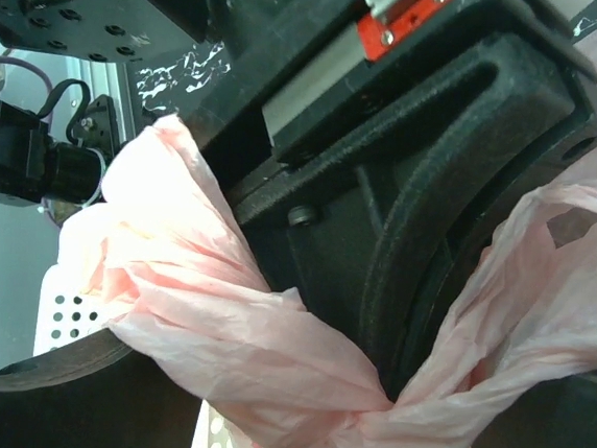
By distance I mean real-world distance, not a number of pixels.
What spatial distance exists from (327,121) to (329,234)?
0.03 metres

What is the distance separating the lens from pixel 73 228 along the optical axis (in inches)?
4.48

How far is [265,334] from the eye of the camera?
0.292 feet

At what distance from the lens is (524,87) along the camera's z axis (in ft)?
0.21

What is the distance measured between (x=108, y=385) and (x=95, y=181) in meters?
0.46

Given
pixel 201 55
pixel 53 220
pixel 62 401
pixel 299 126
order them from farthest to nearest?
1. pixel 53 220
2. pixel 201 55
3. pixel 299 126
4. pixel 62 401

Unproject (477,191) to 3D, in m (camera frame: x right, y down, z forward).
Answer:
(0.034, -0.006, 0.083)

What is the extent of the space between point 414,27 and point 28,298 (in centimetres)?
64.0

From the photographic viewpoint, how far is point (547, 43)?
7.0cm

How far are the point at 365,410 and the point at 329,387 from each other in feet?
0.04

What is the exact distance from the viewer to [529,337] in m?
0.09

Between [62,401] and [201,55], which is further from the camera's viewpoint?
[201,55]

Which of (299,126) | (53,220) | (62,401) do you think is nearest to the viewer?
(62,401)

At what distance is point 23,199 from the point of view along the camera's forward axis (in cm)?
44.8

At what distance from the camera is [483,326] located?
99 millimetres

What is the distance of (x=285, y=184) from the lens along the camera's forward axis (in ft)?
0.32

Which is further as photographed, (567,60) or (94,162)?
(94,162)

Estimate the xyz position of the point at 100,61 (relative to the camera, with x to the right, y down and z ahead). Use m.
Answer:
(-0.074, -0.061, 0.176)

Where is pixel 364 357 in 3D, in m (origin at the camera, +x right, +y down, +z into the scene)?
(0.014, 0.028, 0.095)

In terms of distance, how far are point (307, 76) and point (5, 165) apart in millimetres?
410

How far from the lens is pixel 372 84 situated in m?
0.07

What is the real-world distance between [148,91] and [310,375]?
1.557 ft
